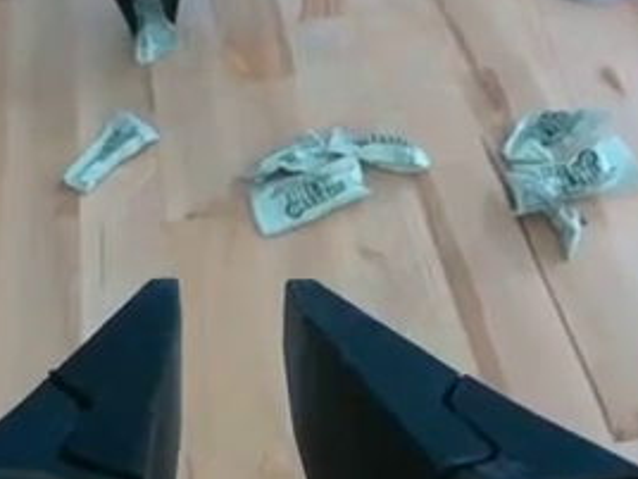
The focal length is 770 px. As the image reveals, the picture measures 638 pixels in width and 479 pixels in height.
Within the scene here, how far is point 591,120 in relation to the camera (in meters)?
0.42

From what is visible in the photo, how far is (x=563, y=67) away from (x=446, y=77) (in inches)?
2.60

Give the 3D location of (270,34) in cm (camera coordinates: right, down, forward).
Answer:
(-3.1, -12.9, 48.5)

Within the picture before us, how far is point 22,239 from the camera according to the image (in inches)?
15.47

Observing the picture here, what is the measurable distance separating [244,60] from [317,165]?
0.328 ft

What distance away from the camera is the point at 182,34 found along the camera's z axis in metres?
0.48

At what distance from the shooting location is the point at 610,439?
35.1cm

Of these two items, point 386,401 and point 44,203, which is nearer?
point 386,401

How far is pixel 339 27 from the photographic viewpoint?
0.49 metres

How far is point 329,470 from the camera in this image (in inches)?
3.57

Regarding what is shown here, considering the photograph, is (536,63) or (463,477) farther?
(536,63)

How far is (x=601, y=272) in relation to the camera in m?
0.40

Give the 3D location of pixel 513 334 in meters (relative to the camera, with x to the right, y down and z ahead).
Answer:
(0.085, 0.042, 0.376)

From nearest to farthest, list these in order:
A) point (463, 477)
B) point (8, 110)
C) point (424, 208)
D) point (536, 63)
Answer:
1. point (463, 477)
2. point (424, 208)
3. point (8, 110)
4. point (536, 63)

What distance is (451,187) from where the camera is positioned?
16.62 inches

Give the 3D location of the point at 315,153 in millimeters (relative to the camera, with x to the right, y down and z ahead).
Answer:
(-3, -46, 417)

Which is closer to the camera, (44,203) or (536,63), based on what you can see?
(44,203)

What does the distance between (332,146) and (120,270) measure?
0.13m

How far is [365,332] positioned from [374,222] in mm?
318

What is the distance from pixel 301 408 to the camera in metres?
0.10

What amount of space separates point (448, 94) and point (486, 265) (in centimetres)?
11.6

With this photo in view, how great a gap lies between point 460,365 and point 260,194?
0.425ft

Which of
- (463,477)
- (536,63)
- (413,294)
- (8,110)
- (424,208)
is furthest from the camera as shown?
(536,63)
